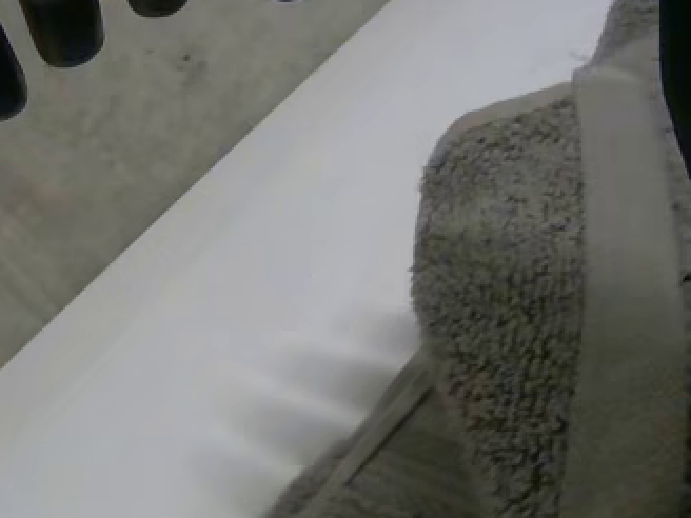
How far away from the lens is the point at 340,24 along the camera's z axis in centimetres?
73.7

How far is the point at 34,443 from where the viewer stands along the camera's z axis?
1.344 ft

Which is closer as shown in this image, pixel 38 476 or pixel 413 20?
pixel 38 476

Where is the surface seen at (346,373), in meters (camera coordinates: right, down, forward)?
(0.000, 0.038, 0.270)

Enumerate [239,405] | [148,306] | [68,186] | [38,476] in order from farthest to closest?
[68,186]
[148,306]
[38,476]
[239,405]

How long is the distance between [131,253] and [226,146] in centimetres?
13.1

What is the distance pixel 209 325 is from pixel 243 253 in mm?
64

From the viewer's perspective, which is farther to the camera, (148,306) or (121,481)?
(148,306)

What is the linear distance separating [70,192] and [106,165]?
0.115 feet

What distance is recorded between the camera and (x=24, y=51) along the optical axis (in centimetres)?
59.7

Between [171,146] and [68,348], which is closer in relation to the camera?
[68,348]

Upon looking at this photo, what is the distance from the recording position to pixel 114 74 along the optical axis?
63.4 centimetres

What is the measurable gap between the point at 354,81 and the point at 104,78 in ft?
0.64

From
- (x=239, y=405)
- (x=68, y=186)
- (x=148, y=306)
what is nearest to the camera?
(x=239, y=405)

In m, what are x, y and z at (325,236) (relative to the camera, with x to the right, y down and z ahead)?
(-0.009, -0.010, 0.378)

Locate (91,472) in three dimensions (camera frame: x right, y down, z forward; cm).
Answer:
(-10.5, 8.9, 33.4)

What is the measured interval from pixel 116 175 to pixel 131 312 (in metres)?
0.19

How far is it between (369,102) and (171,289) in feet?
0.55

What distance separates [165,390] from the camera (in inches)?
13.98

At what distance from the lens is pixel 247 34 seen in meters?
0.69

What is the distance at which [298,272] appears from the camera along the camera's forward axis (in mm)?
364

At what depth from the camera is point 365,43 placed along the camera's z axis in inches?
26.61

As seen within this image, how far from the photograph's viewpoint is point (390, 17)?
692 mm
